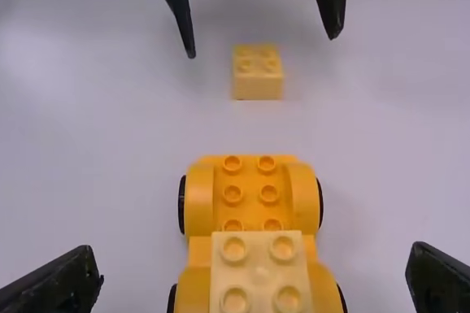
If you rotated this photo by 180 degrees, would the black wheel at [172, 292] be the lower of the two, compared with the small yellow block at [258, 76]?
no
If you sort the black wheel and the small yellow block at [258, 76] by x ascending, which is at index 0, the black wheel or the small yellow block at [258, 76]?
the black wheel
A box must be placed so both the black wheel and the small yellow block at [258, 76] are to its left in the image. Which one should it sit just beside, the small yellow block at [258, 76] or the black wheel?
the small yellow block
Scanning upward from the bottom edge of the image, which of the black wheel or the small yellow block at [258, 76] do you hit last?
the small yellow block
